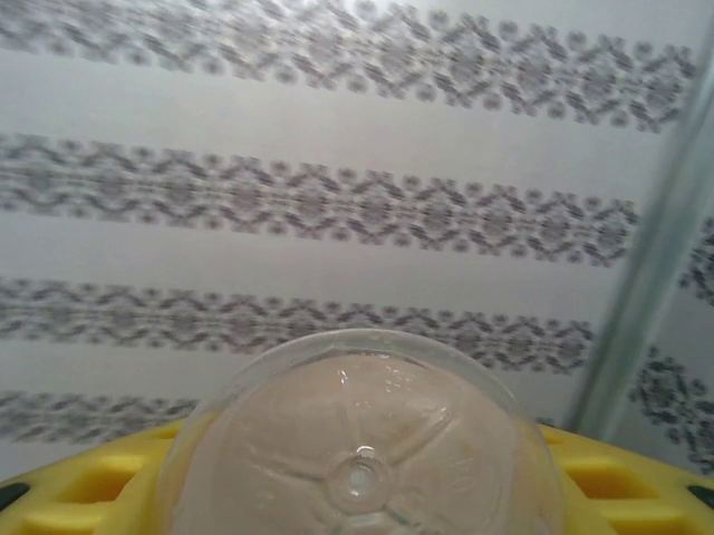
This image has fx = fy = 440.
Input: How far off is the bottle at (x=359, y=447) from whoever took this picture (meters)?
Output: Close to 0.073 m.
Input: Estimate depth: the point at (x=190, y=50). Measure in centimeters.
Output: 35.0 cm or so.
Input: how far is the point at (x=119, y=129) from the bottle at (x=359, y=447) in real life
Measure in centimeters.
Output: I'd say 38.9 cm.
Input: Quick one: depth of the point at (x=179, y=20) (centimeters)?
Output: Estimated at 34.2 cm.
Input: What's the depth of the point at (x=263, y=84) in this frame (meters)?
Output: About 0.364 m from the camera.
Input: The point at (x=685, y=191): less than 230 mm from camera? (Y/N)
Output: N.
